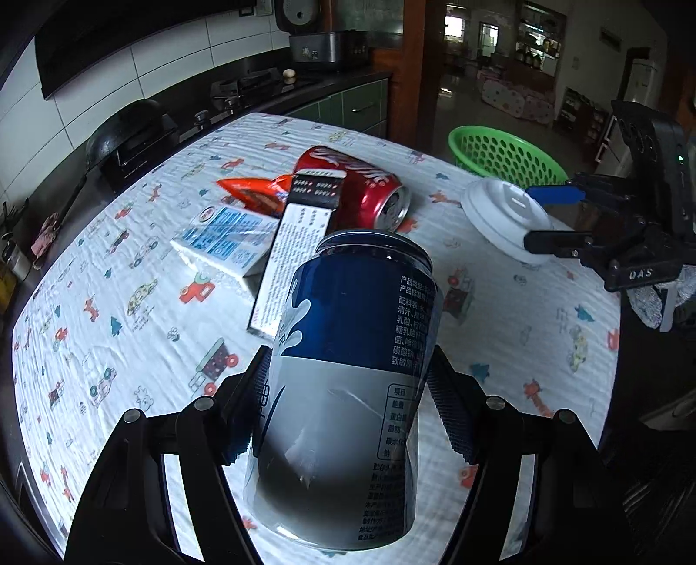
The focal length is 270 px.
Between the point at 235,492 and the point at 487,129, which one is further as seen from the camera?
the point at 487,129

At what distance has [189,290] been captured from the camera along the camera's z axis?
9.07 inches

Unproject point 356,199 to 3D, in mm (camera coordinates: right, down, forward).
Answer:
(5, -69, 219)

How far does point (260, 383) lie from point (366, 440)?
0.043 meters

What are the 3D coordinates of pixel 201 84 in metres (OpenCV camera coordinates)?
(-0.602, -0.792, 0.740)

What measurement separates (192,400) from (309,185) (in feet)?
0.627

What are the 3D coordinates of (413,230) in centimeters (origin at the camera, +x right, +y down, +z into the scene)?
(6.4, -5.1, 26.6)

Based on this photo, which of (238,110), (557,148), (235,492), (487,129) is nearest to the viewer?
(235,492)

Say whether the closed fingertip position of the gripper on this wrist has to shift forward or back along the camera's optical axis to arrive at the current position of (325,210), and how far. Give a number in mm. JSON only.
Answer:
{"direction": "forward", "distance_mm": 55}

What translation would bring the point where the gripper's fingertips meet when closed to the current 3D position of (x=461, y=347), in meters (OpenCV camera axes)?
(0.087, 0.018, 0.063)

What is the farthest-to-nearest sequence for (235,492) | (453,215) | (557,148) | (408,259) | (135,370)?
(557,148) → (453,215) → (135,370) → (235,492) → (408,259)

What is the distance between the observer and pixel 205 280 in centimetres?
23.7

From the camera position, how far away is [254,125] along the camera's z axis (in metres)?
0.463

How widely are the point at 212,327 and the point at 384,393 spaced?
18.9 cm

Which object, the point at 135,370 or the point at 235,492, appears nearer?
the point at 235,492

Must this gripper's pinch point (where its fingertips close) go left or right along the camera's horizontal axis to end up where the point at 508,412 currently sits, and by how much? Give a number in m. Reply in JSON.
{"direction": "right", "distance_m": 0.048}

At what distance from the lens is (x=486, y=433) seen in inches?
2.42

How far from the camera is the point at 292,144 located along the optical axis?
0.392 meters

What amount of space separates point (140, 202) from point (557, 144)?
153.19 inches

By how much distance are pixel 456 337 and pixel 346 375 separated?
156 millimetres

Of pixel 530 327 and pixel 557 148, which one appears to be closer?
pixel 530 327

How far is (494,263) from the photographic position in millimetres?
240

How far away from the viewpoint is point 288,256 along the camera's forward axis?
188 millimetres

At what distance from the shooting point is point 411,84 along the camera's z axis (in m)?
0.920

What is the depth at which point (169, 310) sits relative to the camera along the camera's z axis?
21.7cm

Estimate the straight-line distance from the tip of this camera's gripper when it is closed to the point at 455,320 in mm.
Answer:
115

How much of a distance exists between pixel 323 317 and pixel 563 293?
0.270 metres
